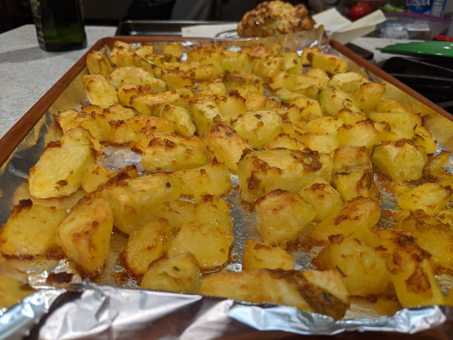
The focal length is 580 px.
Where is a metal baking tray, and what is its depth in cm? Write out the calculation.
Pixel: (160, 26)
Endpoints: (117, 29), (234, 22)
Size in pixels = √((234 − 117)² + (29 − 22)²) = 117 px
Physical size ≈ 22.0 cm
Depth = focal length × physical size / size in pixels = 580 × 22.0 / 117 = 109.1 cm
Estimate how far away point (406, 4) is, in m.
1.340
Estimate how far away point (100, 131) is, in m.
0.620
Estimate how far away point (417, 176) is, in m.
0.596
